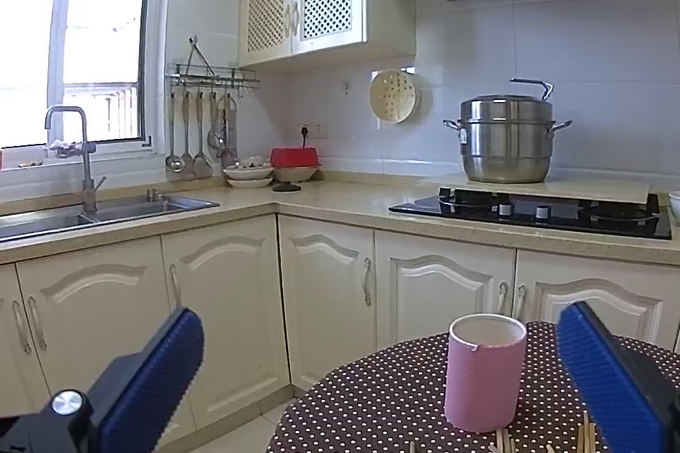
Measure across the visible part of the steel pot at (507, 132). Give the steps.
Actual size: about 28.9 cm
Opposite edges: (462, 160), (553, 117)
Size in pixels = sqrt((553 - 462)^2 + (160 - 117)^2) = 101 px
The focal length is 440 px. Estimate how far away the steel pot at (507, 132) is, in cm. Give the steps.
Distance from the camera = focal length * actual size / size in pixels = 440 * 28.9 / 101 = 125.9 cm
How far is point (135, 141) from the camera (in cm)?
162.3
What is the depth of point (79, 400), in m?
0.064
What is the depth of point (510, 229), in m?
0.989
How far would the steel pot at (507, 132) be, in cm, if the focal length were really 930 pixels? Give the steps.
Distance from the camera = focal length * actual size / size in pixels = 930 * 28.9 / 101 = 266.1 cm
